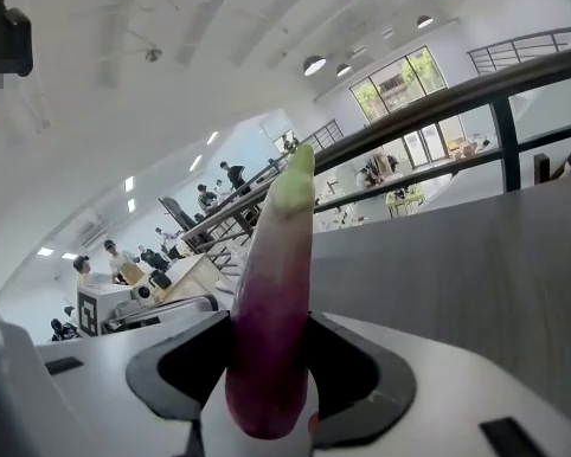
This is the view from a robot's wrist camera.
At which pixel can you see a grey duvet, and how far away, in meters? I don't see any grey duvet in this image.
Work out whether the spot at 135,148 or the spot at 115,226 is the more distant one. Reply in plain English. Checking the spot at 135,148 against the spot at 115,226, the farther from the camera turns out to be the spot at 115,226.
Please identify which of the spot at 230,60 and the spot at 359,310 is nearest the camera. Reply in plain English. Of the spot at 230,60 and the spot at 359,310, the lower depth value goes to the spot at 359,310.
Give a pixel on the eggplant, and its distance along the optical axis in meters. 273,320, 0.1 m
